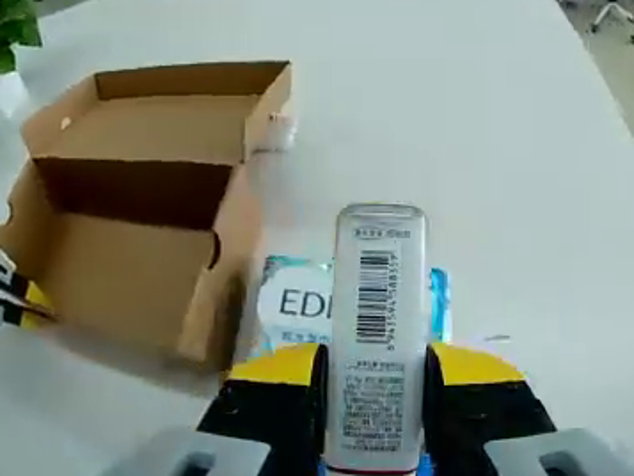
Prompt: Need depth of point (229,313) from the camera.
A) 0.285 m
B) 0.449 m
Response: A)

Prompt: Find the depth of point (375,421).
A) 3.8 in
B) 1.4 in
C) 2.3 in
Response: A)

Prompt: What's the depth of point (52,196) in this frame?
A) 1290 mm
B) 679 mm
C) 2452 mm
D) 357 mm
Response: D)

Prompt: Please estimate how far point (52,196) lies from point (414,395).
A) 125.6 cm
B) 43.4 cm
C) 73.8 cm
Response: B)

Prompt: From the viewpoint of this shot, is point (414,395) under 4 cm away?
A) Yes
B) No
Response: B)

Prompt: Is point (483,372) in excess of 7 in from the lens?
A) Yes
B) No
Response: B)

